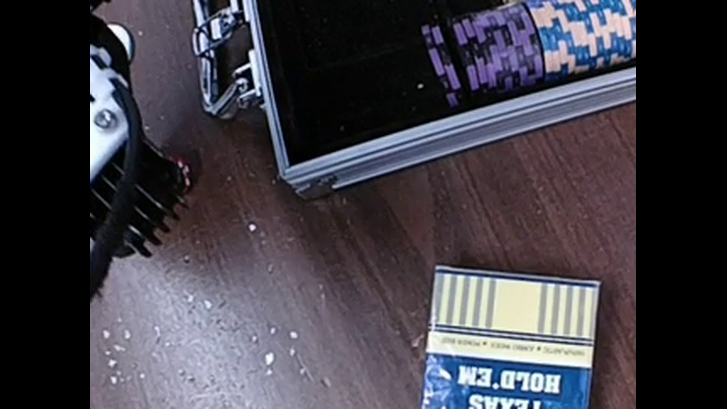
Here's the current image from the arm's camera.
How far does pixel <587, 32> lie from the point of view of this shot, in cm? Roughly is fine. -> 22 centimeters.
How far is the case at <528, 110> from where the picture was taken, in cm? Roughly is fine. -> 23 centimeters.
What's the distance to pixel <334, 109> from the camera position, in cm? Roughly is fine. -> 27 centimeters.
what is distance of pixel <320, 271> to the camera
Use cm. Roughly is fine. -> 26 centimeters.
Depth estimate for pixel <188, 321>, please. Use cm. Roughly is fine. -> 26 centimeters.
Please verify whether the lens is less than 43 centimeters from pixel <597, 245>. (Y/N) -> Y.
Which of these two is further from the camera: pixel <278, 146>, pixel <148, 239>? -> Pixel <278, 146>.
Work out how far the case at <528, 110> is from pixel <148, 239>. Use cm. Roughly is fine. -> 15 centimeters.
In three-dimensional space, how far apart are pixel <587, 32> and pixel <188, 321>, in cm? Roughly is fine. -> 22 centimeters.
